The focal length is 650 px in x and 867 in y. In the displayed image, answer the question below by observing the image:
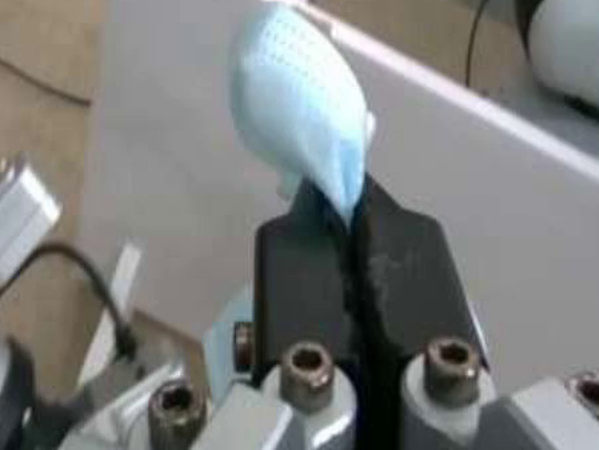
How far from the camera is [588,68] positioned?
1032mm

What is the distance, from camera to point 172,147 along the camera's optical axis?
0.729 meters

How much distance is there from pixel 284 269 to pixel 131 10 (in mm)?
597

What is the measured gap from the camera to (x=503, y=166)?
666mm

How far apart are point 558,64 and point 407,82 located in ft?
1.674

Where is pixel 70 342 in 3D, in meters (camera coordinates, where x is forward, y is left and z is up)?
(0.805, 0.288, -0.110)

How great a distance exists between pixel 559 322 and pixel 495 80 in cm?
93.9

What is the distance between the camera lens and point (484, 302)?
74.6cm

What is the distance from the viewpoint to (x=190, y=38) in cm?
66.4

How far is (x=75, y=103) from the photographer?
1026mm

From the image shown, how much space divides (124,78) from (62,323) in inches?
10.48

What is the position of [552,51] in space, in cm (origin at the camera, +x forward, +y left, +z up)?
(103.3, -40.0, 20.7)

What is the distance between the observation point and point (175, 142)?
725 mm

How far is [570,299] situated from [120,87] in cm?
52.5

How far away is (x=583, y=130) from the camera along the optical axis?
43.46 inches

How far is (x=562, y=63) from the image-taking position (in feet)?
3.395

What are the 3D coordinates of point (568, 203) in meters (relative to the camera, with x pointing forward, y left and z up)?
(0.671, -0.275, 0.017)

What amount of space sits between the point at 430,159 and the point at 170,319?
0.381m
